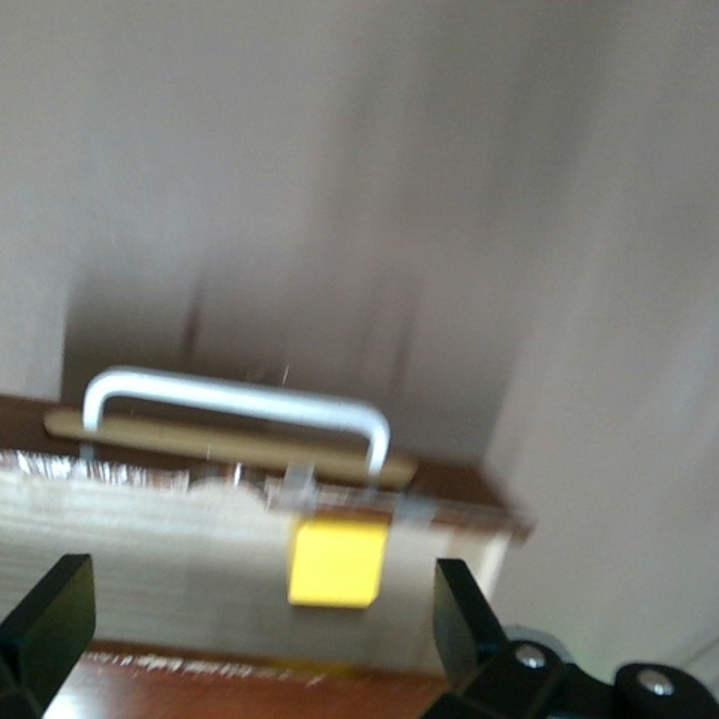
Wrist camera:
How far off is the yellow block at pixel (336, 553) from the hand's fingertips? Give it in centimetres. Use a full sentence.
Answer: The yellow block at pixel (336, 553) sits 19.8 cm from the gripper's fingertips.
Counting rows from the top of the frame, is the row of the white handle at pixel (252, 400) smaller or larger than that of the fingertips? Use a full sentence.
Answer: The row number is smaller for the white handle at pixel (252, 400).
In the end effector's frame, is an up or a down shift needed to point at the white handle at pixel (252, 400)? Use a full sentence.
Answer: For pointing at the white handle at pixel (252, 400), the required vertical shift in the end effector's frame is up.
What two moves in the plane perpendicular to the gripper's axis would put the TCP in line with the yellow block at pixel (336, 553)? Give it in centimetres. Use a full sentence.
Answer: To line the gripper up with the yellow block at pixel (336, 553) in its own frame, it should move 3.0 cm to the right and 7.8 cm down.
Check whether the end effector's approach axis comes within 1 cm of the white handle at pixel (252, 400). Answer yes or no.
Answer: no
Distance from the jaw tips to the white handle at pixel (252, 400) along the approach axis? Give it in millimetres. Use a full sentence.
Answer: The white handle at pixel (252, 400) lies ahead of the gripper tips, along the gripper axis, by 159 mm.
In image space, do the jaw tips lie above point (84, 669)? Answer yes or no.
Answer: Yes.
